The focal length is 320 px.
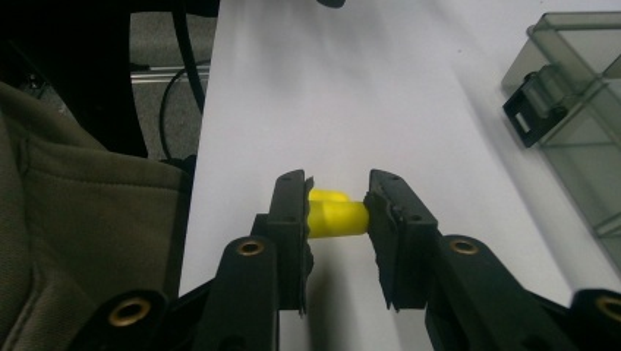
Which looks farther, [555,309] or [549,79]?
[549,79]

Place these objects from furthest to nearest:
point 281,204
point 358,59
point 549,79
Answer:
point 358,59 → point 549,79 → point 281,204

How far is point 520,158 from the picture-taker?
15.8cm

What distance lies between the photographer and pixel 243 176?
149mm

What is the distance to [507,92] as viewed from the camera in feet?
0.601

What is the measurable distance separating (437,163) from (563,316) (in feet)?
0.340

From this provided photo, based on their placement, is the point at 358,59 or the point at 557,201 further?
the point at 358,59

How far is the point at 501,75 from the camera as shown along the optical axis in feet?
0.637

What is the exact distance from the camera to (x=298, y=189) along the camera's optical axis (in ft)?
0.303

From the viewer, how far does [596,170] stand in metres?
0.130

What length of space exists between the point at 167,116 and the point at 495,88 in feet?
3.589

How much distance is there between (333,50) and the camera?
20.4cm

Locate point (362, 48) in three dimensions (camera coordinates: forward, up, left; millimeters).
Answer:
(206, 83, -35)

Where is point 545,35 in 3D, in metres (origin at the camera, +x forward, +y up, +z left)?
(0.149, 0.066, -0.111)

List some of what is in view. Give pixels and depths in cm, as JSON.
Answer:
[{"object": "yellow foam earplug", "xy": [336, 218], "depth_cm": 9.9}]

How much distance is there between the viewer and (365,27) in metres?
0.220
